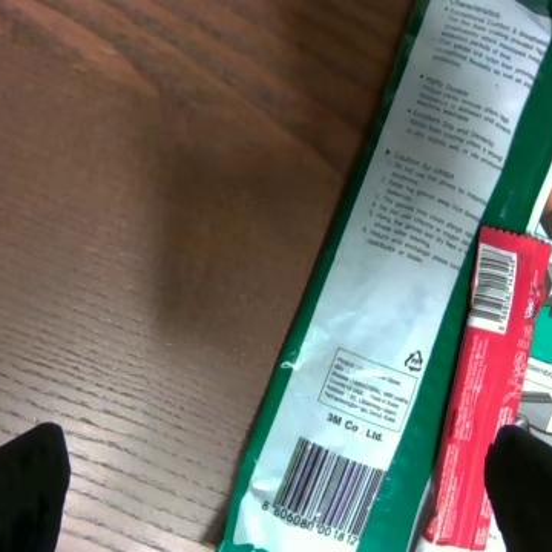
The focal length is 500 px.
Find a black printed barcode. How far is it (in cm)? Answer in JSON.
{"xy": [310, 492], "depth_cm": 19.1}
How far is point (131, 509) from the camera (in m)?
0.19
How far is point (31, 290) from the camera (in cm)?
18.8
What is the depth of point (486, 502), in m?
0.19
